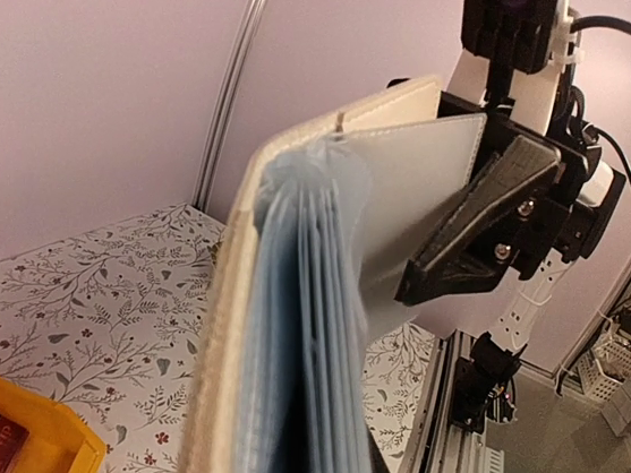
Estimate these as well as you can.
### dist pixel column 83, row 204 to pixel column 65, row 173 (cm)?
Around 8.7cm.

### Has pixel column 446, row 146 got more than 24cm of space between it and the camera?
no

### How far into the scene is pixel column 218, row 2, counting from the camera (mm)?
Estimated at 716mm.

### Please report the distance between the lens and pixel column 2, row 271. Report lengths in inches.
About 19.7in from the camera.

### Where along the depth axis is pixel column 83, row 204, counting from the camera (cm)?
Pixel column 83, row 204 sits about 65.7cm away.

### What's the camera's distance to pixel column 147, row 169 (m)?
Close to 0.792m.

